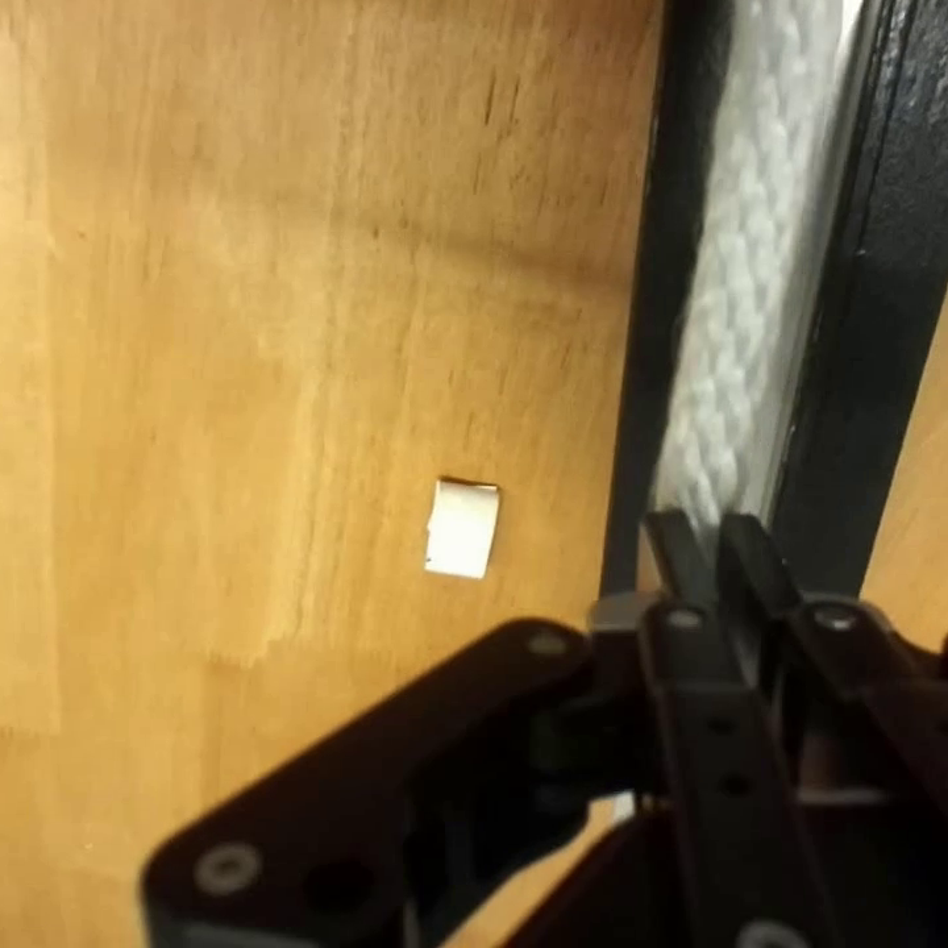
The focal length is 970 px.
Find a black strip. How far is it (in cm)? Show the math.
Pixel: (924, 215)
Endpoints: (826, 269), (942, 301)
Apparent size = sqrt((942 - 826)^2 + (301 - 269)^2) = 120 px
Real size ≈ 2.7 cm
Depth = focal length * real size / apparent size = 970 * 2.7 / 120 = 21.8 cm
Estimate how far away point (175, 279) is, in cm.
28.4
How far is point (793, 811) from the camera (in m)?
0.085
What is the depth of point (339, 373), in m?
0.297
